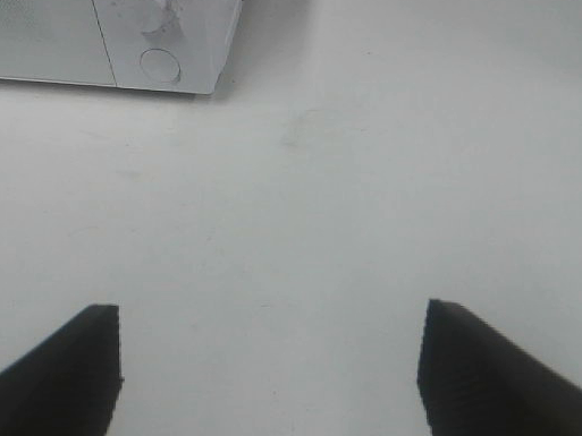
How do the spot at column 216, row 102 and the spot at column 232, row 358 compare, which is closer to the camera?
The spot at column 232, row 358.
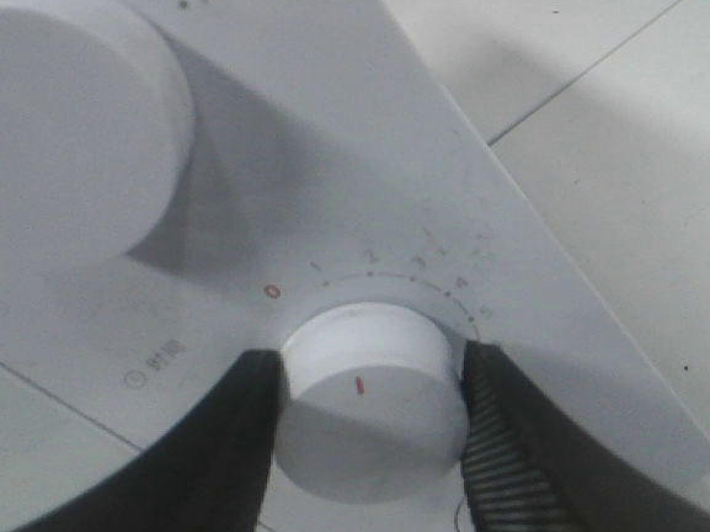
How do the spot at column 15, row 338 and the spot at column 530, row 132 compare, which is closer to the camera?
The spot at column 15, row 338.
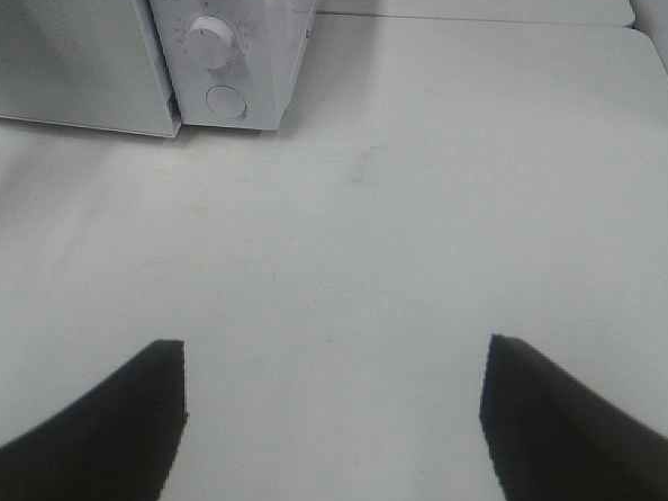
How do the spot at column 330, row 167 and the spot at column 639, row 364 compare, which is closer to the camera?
The spot at column 639, row 364.
